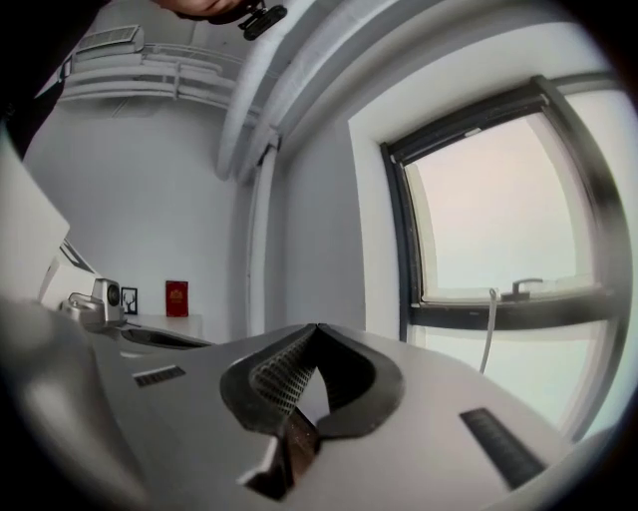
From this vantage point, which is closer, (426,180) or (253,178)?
(426,180)

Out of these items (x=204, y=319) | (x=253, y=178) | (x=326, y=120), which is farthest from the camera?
(x=253, y=178)

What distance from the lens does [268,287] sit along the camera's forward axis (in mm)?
1030

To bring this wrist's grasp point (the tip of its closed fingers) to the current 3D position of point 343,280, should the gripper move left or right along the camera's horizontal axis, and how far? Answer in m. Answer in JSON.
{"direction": "right", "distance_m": 0.093}

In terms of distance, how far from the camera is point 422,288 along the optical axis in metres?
0.568

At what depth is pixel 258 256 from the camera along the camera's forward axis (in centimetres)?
85.8

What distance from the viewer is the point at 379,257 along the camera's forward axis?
52.1 cm

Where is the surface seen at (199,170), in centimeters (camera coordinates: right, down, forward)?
(-109.6, -74.9, 106.3)

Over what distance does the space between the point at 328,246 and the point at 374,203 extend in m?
0.254

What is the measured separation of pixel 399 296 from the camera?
0.583m

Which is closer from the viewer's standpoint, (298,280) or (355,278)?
(355,278)

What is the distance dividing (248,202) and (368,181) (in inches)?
46.95

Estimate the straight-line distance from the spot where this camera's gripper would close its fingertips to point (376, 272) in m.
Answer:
0.441

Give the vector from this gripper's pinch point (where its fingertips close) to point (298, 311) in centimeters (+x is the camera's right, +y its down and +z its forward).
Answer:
(-11.3, 28.5, 70.8)

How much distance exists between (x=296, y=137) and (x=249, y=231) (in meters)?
0.737

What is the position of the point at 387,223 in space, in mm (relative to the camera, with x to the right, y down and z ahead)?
(282, -121, 595)

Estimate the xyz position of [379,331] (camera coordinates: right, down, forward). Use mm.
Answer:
(207, 278, 471)

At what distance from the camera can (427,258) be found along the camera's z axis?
601mm

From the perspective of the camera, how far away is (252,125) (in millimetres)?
927

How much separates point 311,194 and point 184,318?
1.216 meters

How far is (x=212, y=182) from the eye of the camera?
113.8 centimetres

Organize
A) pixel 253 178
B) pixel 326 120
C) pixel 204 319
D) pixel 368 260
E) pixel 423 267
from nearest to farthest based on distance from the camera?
1. pixel 368 260
2. pixel 423 267
3. pixel 326 120
4. pixel 204 319
5. pixel 253 178

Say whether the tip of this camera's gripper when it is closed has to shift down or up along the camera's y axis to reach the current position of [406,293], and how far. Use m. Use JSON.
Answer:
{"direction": "down", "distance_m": 0.122}

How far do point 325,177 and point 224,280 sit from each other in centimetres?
110.7

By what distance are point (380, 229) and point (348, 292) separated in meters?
0.269

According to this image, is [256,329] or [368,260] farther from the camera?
[256,329]

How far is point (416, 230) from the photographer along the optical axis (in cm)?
60.6
